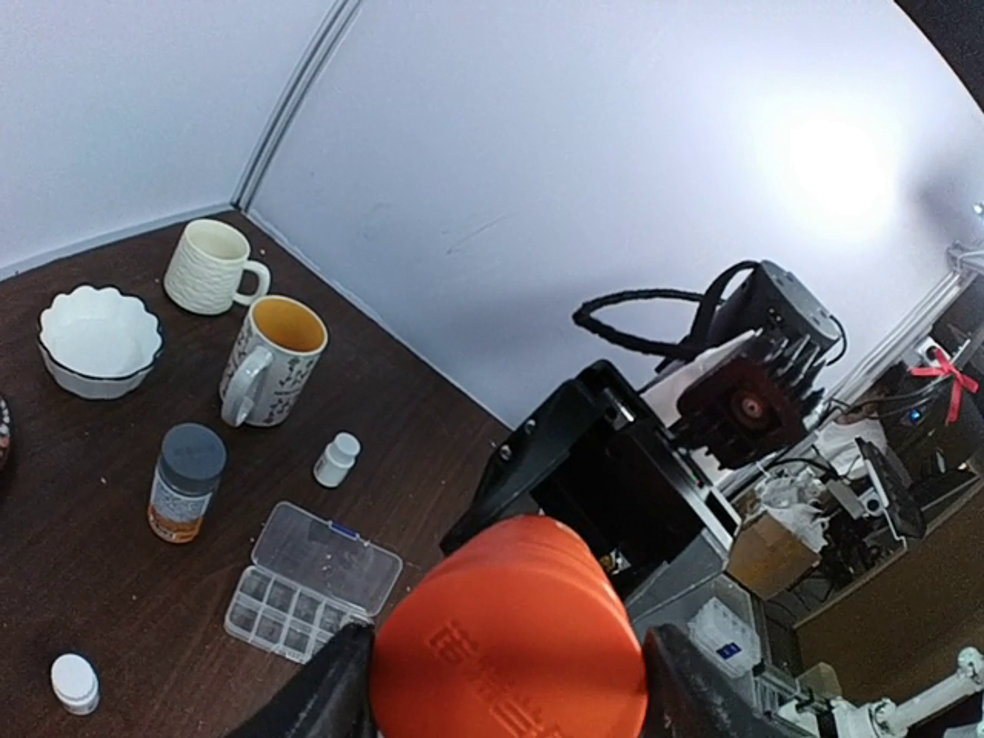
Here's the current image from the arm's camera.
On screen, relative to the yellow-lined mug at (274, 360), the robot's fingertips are lower.
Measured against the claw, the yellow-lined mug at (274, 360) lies left.
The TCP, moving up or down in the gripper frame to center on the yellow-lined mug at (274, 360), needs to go 83 millimetres down.
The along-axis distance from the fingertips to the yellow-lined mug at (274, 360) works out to 367 millimetres.
